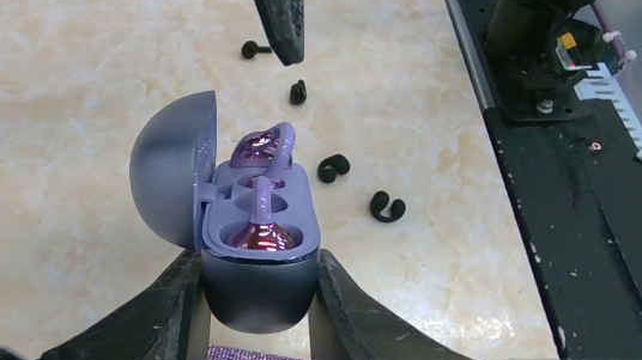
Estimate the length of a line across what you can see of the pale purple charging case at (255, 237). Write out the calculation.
Real size ~ 5.7 cm
Endpoints: (160, 110), (308, 307)
Size in pixels = sqrt((308 - 160)**2 + (307 - 110)**2) = 246 px
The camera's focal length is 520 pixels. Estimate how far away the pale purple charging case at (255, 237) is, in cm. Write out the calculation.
Depth = focal length * real size / size in pixels = 520 * 5.7 / 246 = 12.0 cm
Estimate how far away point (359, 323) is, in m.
0.089
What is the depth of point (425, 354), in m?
0.075
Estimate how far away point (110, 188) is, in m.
0.422
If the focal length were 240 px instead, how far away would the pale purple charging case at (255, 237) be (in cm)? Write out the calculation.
Depth = focal length * real size / size in pixels = 240 * 5.7 / 246 = 5.6 cm
